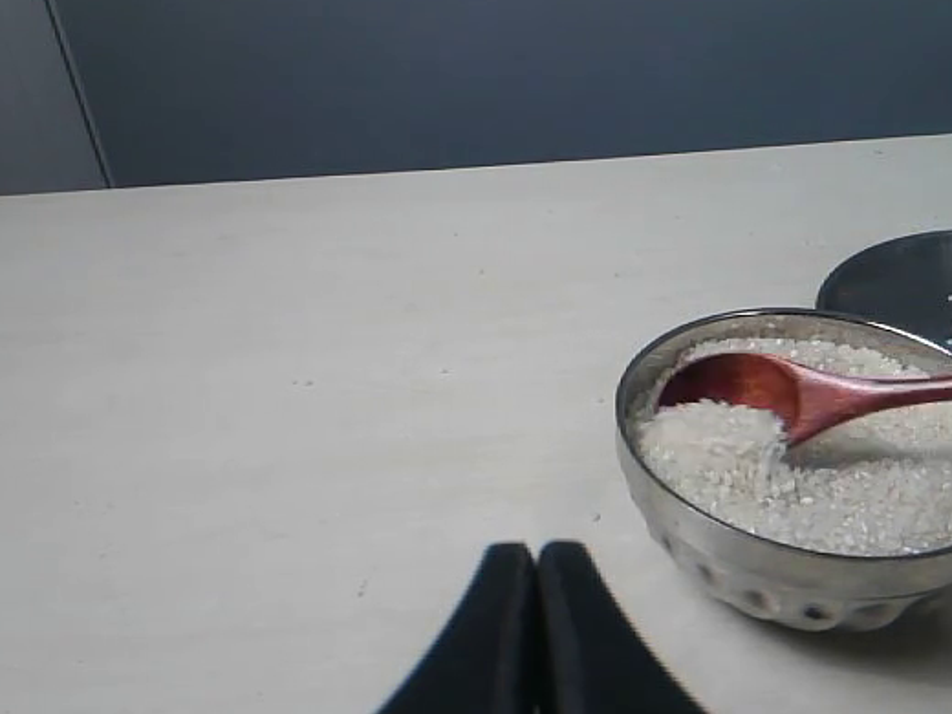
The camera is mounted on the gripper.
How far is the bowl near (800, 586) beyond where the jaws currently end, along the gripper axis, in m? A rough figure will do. 0.14 m
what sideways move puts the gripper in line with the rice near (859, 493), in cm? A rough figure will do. 13 cm right
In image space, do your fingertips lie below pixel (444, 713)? No
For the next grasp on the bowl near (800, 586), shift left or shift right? Right
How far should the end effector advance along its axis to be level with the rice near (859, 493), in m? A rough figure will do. 0.20 m
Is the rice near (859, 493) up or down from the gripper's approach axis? Down
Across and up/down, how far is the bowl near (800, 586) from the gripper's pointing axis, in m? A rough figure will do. 0.09 m right, 0.09 m down
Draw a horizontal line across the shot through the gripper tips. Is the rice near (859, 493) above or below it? Above
